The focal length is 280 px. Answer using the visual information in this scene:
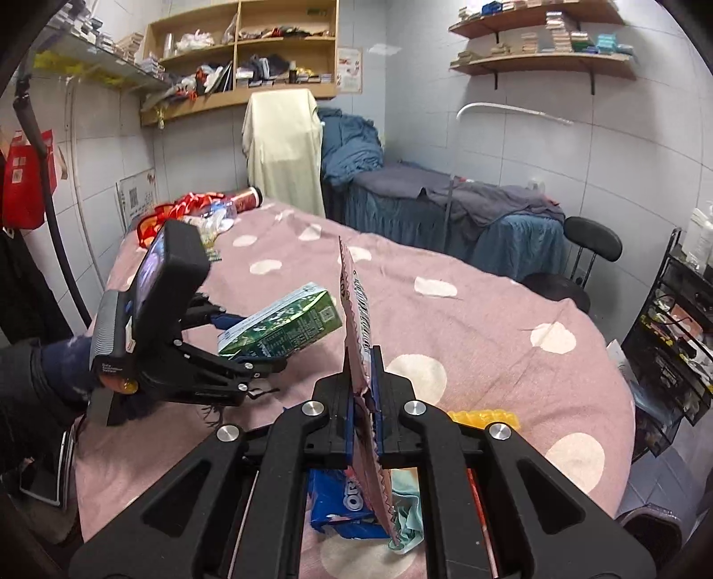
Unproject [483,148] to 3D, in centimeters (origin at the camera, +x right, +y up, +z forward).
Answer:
(78.6, 90.9, 148.7)

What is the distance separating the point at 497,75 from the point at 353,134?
1.37 metres

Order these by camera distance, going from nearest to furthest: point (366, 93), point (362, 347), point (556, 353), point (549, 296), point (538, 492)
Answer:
point (538, 492)
point (362, 347)
point (556, 353)
point (549, 296)
point (366, 93)

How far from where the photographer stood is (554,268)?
1.01 meters

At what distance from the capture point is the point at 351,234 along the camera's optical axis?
67.0cm

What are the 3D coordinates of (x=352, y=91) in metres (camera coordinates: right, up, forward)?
(-0.104, 2.097, 2.377)

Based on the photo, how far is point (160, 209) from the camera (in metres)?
0.80

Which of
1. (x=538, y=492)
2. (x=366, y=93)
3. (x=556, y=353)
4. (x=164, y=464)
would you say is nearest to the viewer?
(x=538, y=492)

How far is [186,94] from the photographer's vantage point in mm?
1189

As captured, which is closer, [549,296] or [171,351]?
[171,351]

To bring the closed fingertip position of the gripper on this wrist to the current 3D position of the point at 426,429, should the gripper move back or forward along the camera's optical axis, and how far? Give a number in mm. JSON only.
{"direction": "back", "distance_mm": 62}

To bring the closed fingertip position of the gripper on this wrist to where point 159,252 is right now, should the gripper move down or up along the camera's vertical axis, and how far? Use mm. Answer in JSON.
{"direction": "up", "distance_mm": 57}

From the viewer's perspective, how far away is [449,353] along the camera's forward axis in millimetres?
291

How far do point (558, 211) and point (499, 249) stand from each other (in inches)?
17.83

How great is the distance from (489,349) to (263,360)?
0.24 metres

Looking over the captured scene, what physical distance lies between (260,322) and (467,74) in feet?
6.75

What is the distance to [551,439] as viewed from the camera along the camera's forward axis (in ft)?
0.58

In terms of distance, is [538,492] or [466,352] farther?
[466,352]

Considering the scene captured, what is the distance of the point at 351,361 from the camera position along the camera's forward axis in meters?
0.10

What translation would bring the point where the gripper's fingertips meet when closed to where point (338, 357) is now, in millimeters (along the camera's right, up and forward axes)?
(-28, -41, 171)

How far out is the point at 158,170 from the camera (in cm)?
154.3

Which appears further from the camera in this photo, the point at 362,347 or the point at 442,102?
the point at 442,102

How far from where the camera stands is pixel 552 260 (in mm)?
989

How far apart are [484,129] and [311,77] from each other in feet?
4.07

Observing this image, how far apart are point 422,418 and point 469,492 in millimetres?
29

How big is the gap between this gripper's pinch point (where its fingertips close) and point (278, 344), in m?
0.13

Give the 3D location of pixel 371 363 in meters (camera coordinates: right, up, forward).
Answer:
(0.004, -0.030, 0.105)
